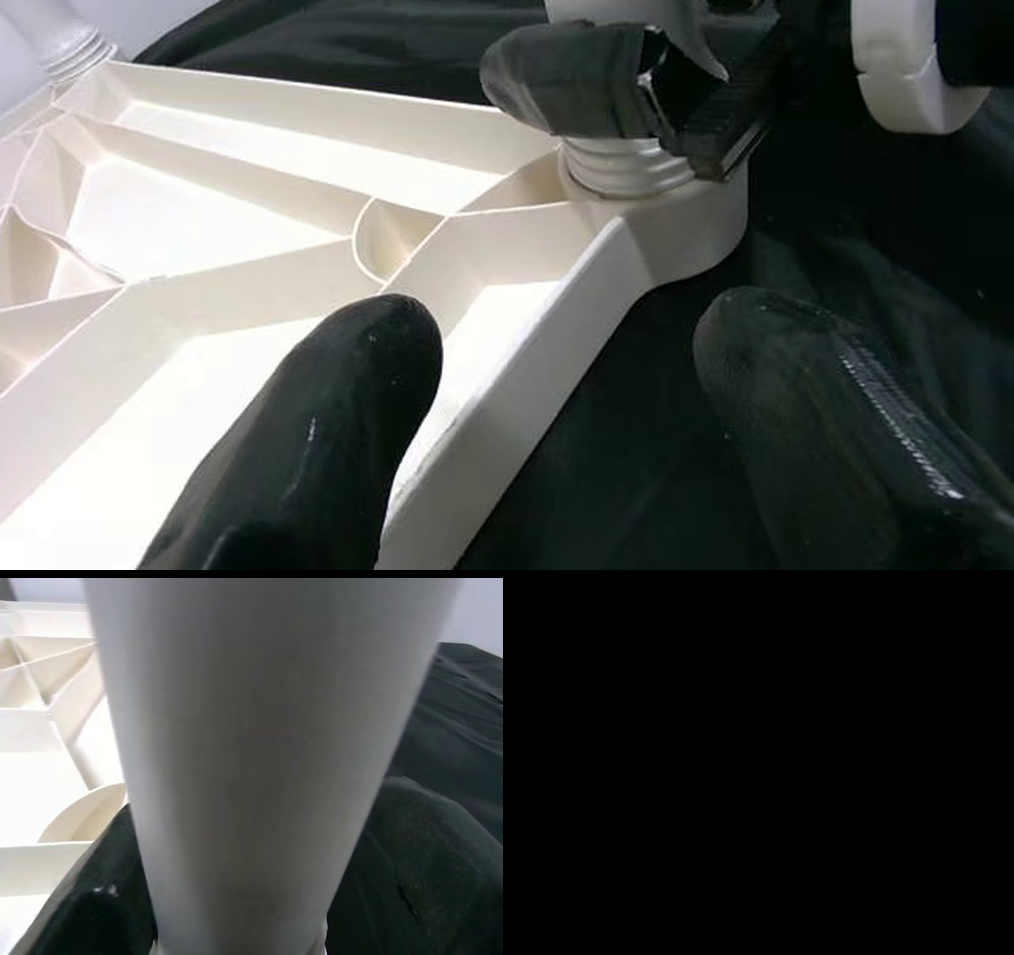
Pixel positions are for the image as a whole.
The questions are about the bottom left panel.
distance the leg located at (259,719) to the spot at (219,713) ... 0.006 metres
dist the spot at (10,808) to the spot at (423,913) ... 0.213 metres
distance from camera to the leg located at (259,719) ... 0.046 metres
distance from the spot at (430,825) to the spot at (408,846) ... 0.007 metres
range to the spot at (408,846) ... 0.067 metres
